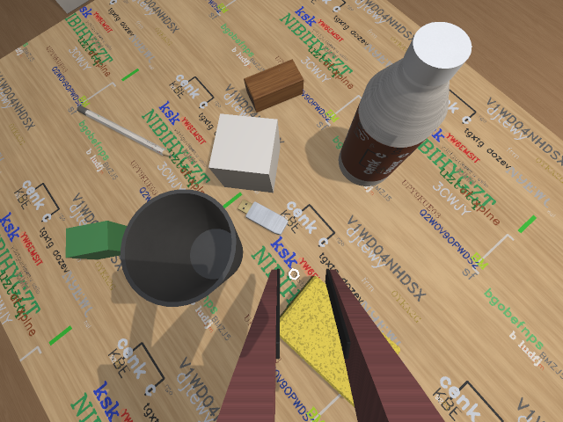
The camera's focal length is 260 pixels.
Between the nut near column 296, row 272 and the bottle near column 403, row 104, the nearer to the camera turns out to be the bottle.
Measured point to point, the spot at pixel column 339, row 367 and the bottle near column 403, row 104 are 202 millimeters apart.
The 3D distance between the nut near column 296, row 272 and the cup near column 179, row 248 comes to 114 millimeters.
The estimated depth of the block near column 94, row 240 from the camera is 230 millimeters.
